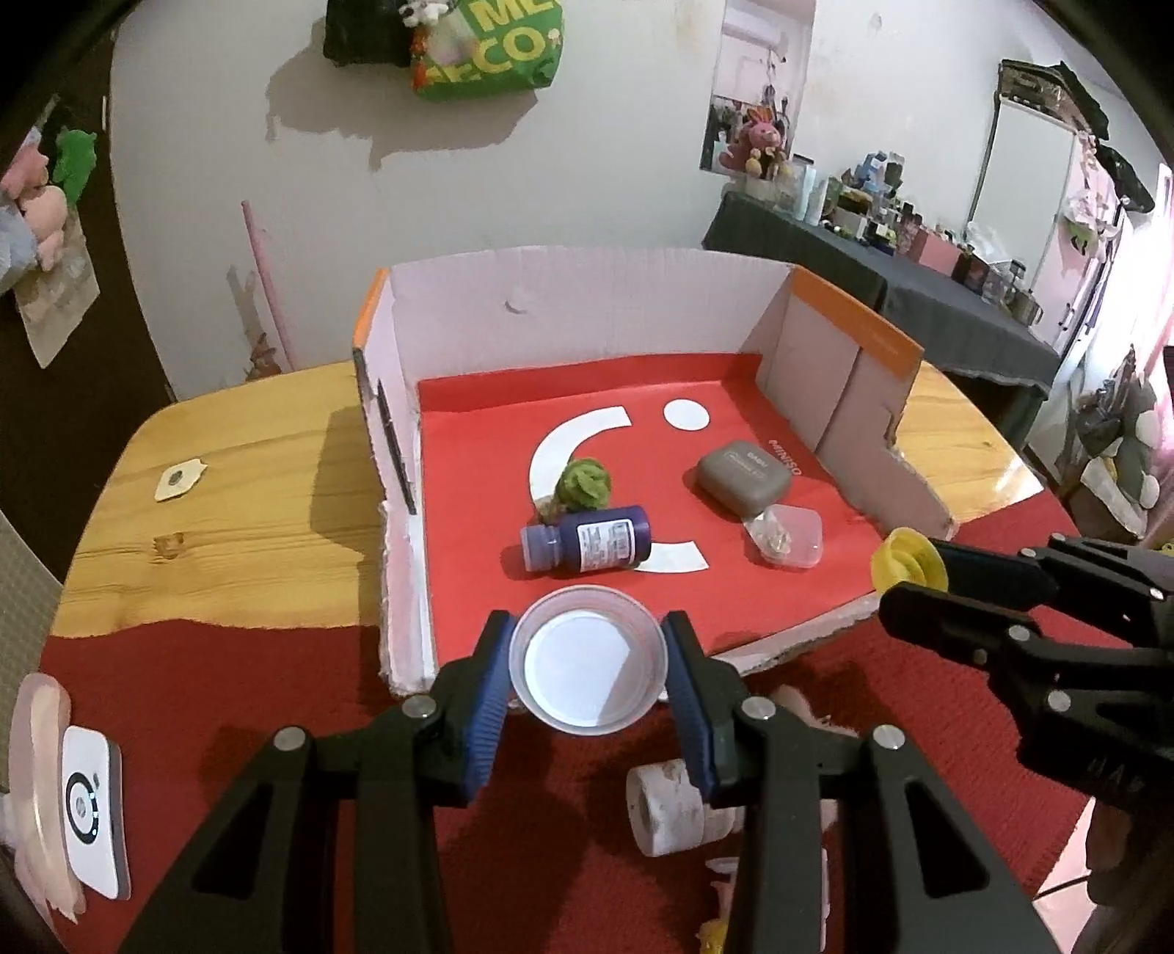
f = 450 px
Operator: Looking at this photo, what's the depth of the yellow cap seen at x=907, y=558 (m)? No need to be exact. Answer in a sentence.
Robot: The depth is 0.12 m.
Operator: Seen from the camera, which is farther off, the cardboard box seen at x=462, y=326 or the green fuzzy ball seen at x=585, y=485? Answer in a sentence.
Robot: The cardboard box, it's more distant.
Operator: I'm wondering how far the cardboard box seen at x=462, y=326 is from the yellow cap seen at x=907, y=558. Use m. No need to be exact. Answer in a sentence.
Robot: My estimate is 0.25 m.
